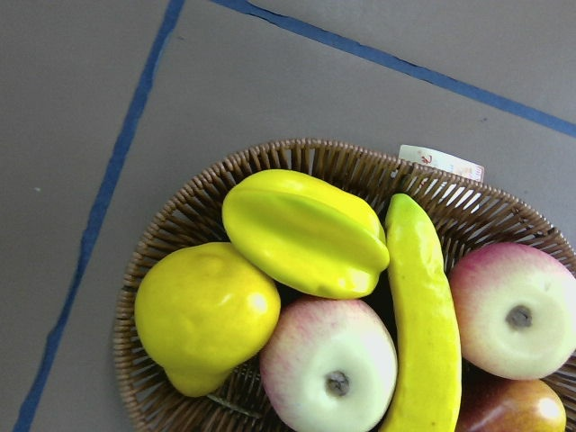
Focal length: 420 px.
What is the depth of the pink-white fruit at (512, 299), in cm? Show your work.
Actual span ≈ 7.9 cm
Opposite edges: (512, 243), (512, 378)
Span in the image = 378 − 243 = 135 px
Depth = focal length × actual span / span in the image = 420 × 7.9 / 135 = 24.6 cm
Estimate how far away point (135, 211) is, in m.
0.283
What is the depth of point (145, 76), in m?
0.286
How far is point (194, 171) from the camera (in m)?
0.288
